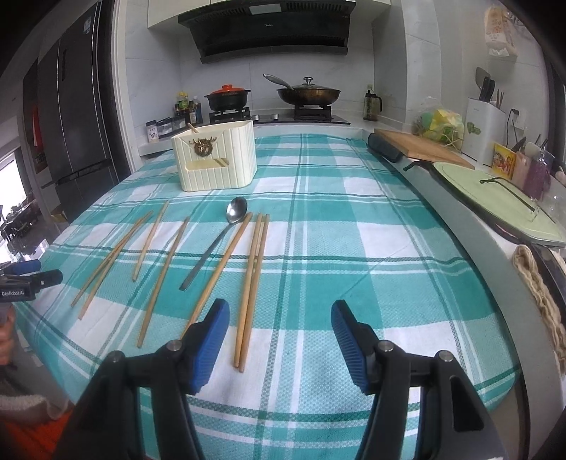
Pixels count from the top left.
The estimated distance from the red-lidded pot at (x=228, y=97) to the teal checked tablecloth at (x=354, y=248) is 1007 millimeters.
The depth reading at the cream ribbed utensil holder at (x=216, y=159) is 382 millimeters.
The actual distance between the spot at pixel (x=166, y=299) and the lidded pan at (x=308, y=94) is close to 967 millimeters.
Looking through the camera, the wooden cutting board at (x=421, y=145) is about 438 millimeters away.
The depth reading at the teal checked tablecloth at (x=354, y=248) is 259 millimeters.
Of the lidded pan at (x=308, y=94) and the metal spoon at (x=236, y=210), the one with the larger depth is the lidded pan.
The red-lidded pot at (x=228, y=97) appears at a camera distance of 869 millimeters.
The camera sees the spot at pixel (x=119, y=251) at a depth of 277 millimeters.
